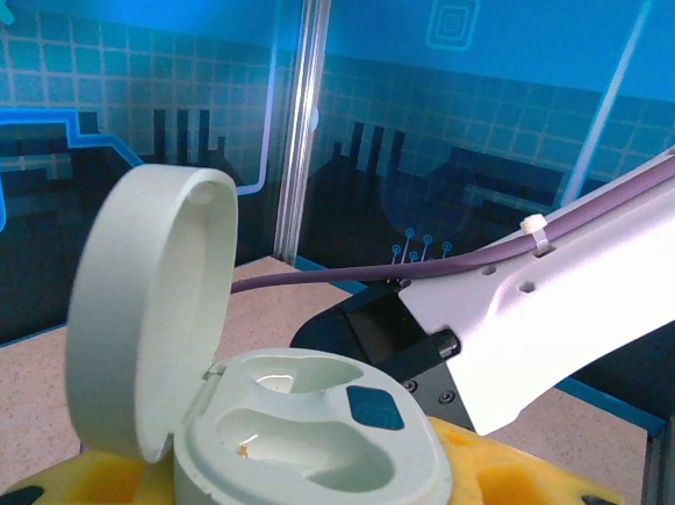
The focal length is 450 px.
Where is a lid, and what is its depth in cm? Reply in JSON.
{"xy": [155, 275], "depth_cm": 5.0}
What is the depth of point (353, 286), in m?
0.895
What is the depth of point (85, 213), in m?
0.646
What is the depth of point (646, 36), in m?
0.557
